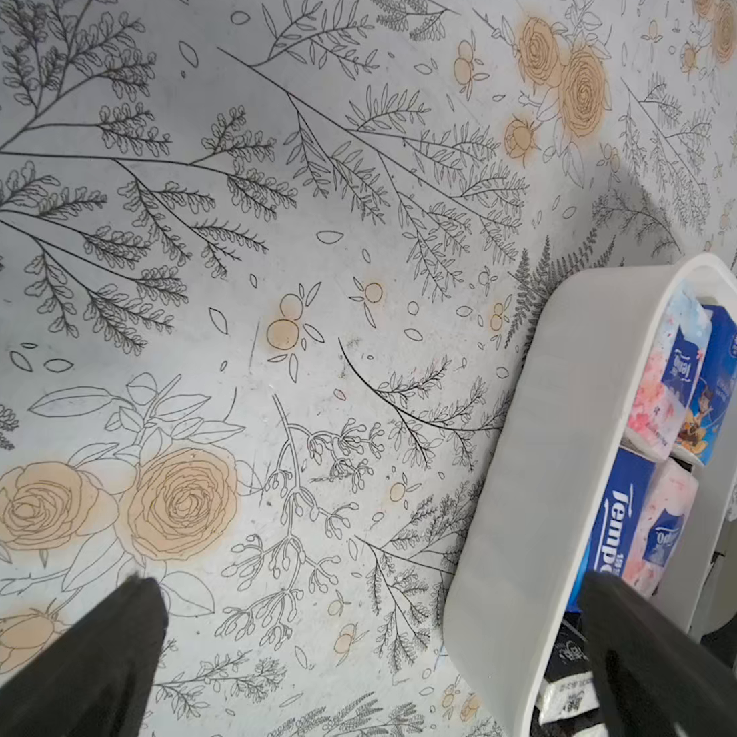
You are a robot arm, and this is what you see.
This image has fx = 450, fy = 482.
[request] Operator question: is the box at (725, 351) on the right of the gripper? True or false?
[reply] true
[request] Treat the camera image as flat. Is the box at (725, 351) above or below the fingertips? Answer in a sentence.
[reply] In the camera image, the box at (725, 351) is above the fingertips.
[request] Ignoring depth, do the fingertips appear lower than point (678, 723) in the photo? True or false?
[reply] False.
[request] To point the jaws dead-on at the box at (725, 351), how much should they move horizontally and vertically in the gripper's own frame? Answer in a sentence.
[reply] Aligning the claw with the box at (725, 351) in gripper coordinates takes 20.0cm right and 2.9cm down.
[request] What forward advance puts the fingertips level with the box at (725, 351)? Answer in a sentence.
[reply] Moving straight along its axis, the tool tip reaches the level of the box at (725, 351) after 15.5cm.
